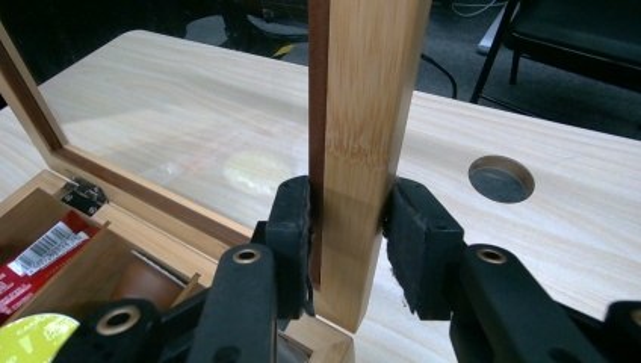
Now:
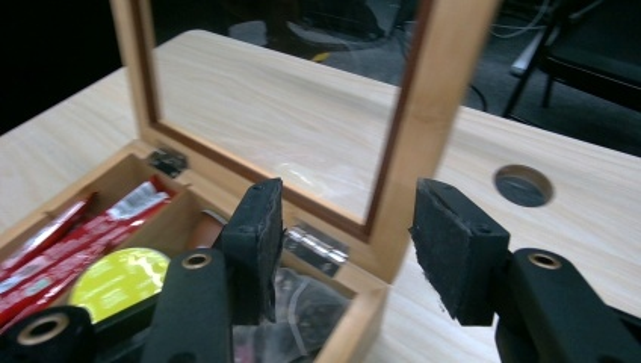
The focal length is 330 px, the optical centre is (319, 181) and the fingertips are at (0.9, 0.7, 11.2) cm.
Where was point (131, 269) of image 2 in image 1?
[28, 345]
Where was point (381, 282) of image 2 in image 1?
[344, 331]
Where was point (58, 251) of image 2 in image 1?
out of view
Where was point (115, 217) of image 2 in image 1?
[17, 272]
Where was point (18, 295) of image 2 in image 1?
out of view
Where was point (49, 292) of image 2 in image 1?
out of view
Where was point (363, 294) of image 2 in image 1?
[322, 351]
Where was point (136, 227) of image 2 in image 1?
[44, 283]
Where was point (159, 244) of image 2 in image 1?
[73, 302]
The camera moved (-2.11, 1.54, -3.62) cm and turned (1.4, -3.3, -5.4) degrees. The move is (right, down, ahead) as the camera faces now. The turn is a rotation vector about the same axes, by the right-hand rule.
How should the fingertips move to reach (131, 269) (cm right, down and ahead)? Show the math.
Same point in image 1: (28, 345)
Lens distortion: small
With the camera's turn undone = (28, 345) rotated by (-1.4, 3.3, 5.4) degrees = (44, 321)
Shift in x = 44 - 131 = -87 px
Pixels from centre = 44 - 319 = -275 px
Depth = (focal length * move right - pixels from centre * move ahead) / shift = (330 * (-2.11) - (-275) * (-3.62)) / (-87) = (-696.3 - 995.5) / (-87) = -1691.8 / (-87) = 19.4 cm
Right of the camera ~ -11.2 cm
Down from the camera ~ 5.2 cm
Offset = (right, down, depth) - fingertips = (-11.2, 5.2, 19.4) - (0.9, 0.7, 11.2) = (-12.1, 4.5, 8.2) cm
Between the fingers? no
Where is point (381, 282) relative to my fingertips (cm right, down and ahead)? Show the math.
Same point in image 1: (344, 331)
Lens distortion: small
With the camera's turn undone = (344, 331) rotated by (-1.4, 3.3, 5.4) degrees = (349, 344)
Shift in y = 344 - 282 = 62 px
Pixels from centre = 344 - 181 = 163 px
Depth = (focal length * move down - pixels from centre * move ahead) / shift = (330 * 1.54 - 163 * (-3.62)) / 62 = (508.2 - (-590.06)) / 62 = 1098.26 / 62 = 17.7 cm
Right of the camera = (x - centre x) * depth / focal length = (381 - 319) * 17.7 / 330 = 3.3 cm
Down from the camera = (y - centre y) * depth / focal length = (282 - 181) * 17.7 / 330 = 5.4 cm
Offset = (right, down, depth) - fingertips = (3.3, 5.4, 17.7) - (0.9, 0.7, 11.2) = (2.4, 4.7, 6.5) cm
Between the fingers? no
